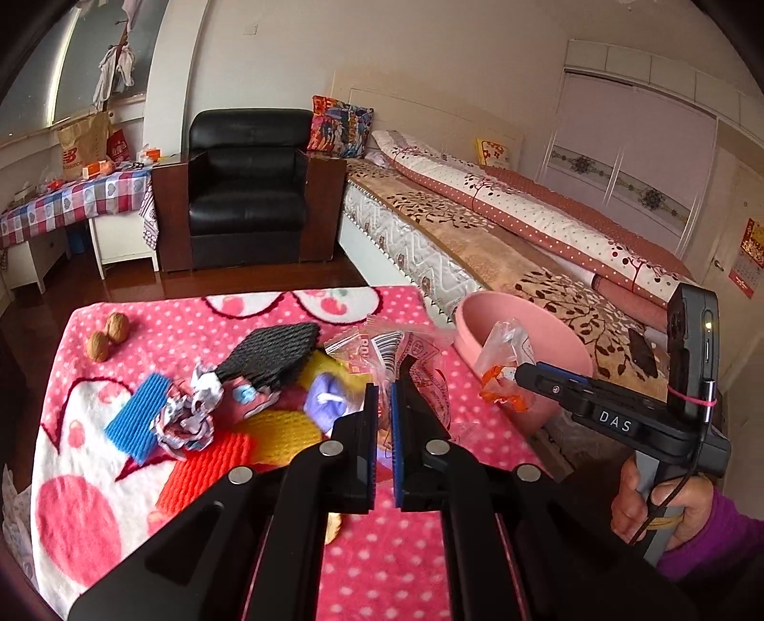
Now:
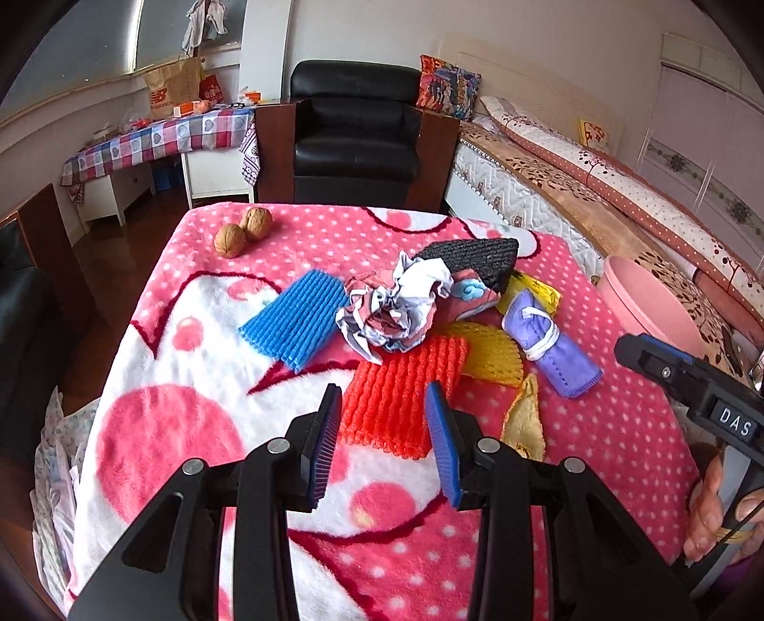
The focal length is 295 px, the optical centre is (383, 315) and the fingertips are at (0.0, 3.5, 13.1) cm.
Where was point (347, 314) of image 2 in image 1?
[154, 424]
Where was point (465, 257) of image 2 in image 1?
[270, 347]
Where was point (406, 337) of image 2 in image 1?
[201, 438]
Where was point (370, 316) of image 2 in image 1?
[166, 427]
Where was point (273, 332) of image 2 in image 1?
[124, 433]
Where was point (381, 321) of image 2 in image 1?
[174, 430]
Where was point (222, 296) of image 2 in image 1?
[94, 401]
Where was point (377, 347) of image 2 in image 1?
[178, 449]
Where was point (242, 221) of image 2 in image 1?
[105, 328]
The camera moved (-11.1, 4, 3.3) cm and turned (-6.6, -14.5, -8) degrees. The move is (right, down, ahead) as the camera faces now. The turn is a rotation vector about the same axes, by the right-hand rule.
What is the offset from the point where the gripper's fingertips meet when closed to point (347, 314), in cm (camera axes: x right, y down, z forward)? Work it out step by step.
In image 1: (154, 424)
Lens distortion: too large to triangulate
Depth by eye ~ 17.1 cm
Right of the camera = (x - centre x) * depth / focal length = (347 - 383) * 17.1 / 295 = -2.1 cm
Down from the camera = (y - centre y) * depth / focal length = (314 - 315) * 17.1 / 295 = -0.1 cm
Offset = (right, down, depth) - fingertips = (-2.1, -0.1, 17.1) - (0.0, 3.5, 13.1) = (-2.1, -3.6, 4.0) cm
Between the fingers? no
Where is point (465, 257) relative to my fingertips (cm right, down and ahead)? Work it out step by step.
In image 1: (270, 347)
Lens distortion: too large to triangulate
Depth by eye ~ 25.1 cm
Right of the camera ~ 7.3 cm
Down from the camera ~ -5.1 cm
Offset = (right, down, depth) - fingertips = (7.3, -5.1, 25.1) - (0.0, 3.5, 13.1) = (7.3, -8.6, 12.0) cm
Between the fingers? no
